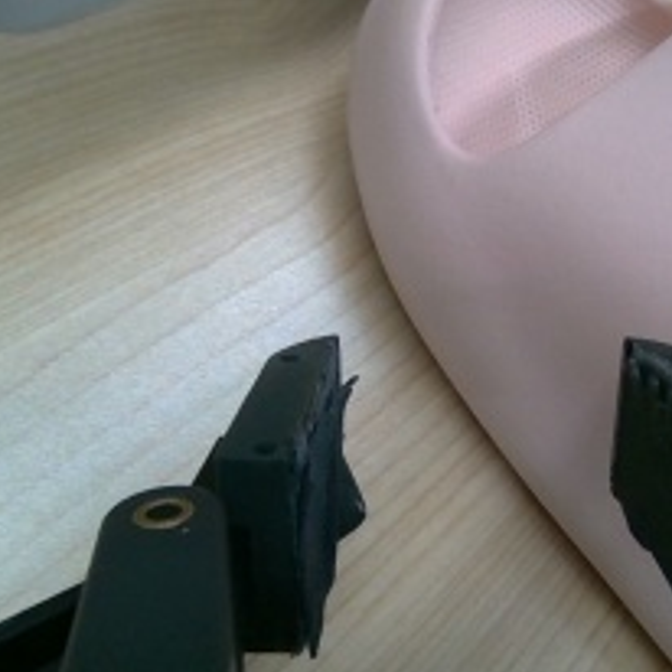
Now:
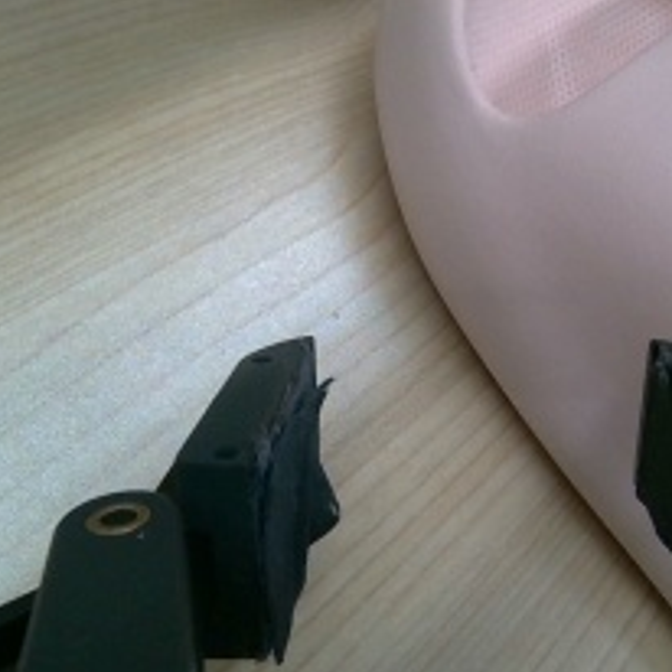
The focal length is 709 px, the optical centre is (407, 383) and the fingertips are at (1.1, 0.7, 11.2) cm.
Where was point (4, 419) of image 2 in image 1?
out of view
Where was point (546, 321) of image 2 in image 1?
[507, 344]
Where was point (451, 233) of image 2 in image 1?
[419, 262]
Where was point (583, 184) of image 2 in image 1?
[539, 216]
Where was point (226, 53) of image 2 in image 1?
[211, 96]
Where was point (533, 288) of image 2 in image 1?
[495, 315]
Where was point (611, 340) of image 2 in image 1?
[568, 361]
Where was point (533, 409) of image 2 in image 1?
[499, 428]
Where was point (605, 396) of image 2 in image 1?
[564, 415]
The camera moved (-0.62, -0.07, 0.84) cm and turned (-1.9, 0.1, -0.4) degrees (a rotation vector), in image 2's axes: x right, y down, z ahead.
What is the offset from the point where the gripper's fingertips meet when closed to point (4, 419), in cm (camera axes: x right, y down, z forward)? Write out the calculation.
In image 1: out of view, so can't triangulate
Depth ≈ 11.9 cm
Right of the camera = (x - centre x) · depth / focal length = (4 - 407) · 11.9 / 709 = -6.8 cm
Down from the camera = (y - centre y) · depth / focal length = (419 - 383) · 11.9 / 709 = 0.6 cm
From the fingertips = (right, down, depth) - fingertips = (-6.8, 0.6, 11.9) - (1.1, 0.7, 11.2) = (-7.9, -0.1, 0.7) cm
Between the fingers? no
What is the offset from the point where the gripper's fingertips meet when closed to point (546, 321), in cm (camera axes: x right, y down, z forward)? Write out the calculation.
In image 1: (507, 344)
Lens distortion: small
Without the rotation = (507, 344) rotated by (1.9, -0.1, 0.4) degrees = (506, 321)
Shift in x = 506 - 546 = -40 px
Pixels from centre = 506 - 407 = 99 px
Depth = (focal length · move right - pixels from centre · move ahead) / shift = (709 · (-0.62) - 99 · 0.84) / (-40) = (-439.58 - 83.16) / (-40) = -522.74 / (-40) = 13.1 cm
Right of the camera = (x - centre x) · depth / focal length = (546 - 407) · 13.1 / 709 = 2.6 cm
Down from the camera = (y - centre y) · depth / focal length = (321 - 383) · 13.1 / 709 = -1.1 cm
From the fingertips = (right, down, depth) - fingertips = (2.6, -1.1, 13.1) - (1.1, 0.7, 11.2) = (1.5, -1.8, 1.9) cm
Between the fingers? no
